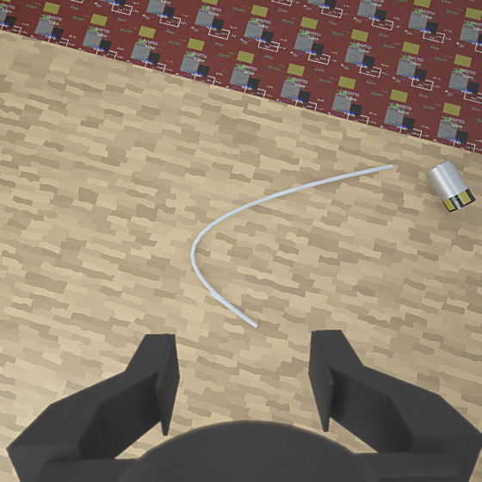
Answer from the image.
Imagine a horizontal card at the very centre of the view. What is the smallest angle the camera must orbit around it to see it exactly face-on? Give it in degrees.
about 6 degrees
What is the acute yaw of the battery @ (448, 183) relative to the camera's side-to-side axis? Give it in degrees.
about 62 degrees
